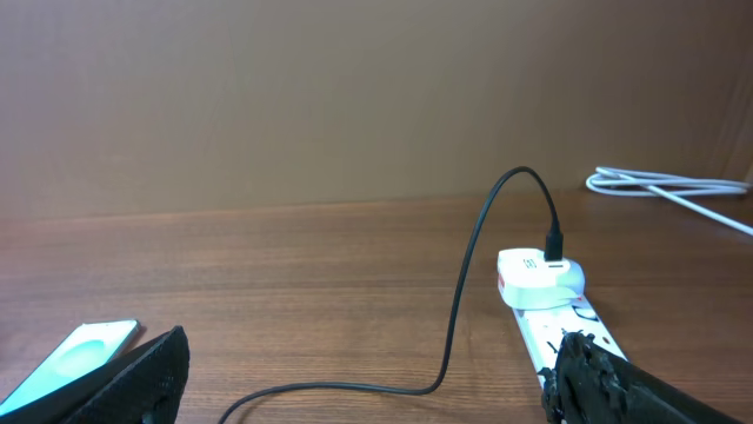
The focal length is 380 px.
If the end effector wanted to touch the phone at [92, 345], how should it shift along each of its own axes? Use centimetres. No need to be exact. Measured from the fingertips in the gripper's frame, the phone at [92, 345] lies 26 cm to the left, 19 cm down and 20 cm forward.
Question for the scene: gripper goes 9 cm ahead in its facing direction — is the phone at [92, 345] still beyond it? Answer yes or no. yes
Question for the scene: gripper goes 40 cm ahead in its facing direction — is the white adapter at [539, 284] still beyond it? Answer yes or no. no
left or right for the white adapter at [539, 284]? Right, judging by the image.
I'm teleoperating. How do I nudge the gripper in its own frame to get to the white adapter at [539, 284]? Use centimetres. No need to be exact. You'd move 14 cm to the right, 12 cm down and 20 cm forward.
